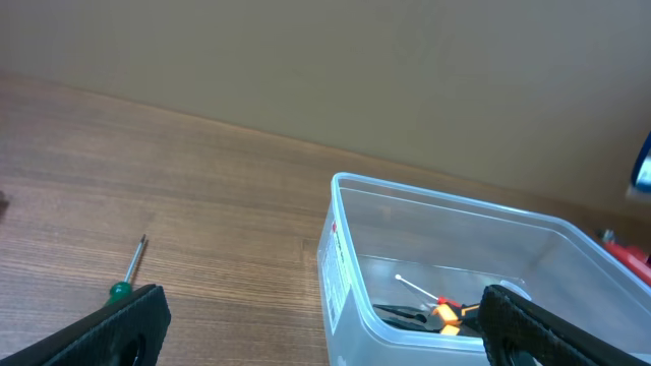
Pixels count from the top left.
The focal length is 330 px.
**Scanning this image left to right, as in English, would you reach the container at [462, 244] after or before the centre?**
After.

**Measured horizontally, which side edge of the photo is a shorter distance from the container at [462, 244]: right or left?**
Right.

